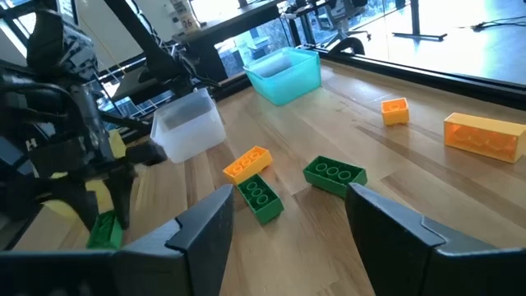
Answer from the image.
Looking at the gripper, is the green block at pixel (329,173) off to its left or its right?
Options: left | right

right

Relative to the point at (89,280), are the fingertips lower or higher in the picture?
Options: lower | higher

higher

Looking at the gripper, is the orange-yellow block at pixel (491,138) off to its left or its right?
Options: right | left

right

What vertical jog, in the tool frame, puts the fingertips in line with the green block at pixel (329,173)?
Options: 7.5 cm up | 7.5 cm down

7.5 cm down

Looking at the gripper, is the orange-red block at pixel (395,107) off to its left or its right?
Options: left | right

right

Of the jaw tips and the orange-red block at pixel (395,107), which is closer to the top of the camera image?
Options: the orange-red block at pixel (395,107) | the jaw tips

the orange-red block at pixel (395,107)

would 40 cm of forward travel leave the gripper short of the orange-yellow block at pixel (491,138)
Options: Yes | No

No

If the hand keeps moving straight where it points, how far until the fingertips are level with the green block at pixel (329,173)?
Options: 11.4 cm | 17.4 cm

17.4 cm

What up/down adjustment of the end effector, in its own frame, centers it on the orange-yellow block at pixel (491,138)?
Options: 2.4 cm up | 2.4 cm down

2.4 cm down

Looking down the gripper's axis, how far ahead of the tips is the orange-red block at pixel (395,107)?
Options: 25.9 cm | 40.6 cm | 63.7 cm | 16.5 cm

25.9 cm

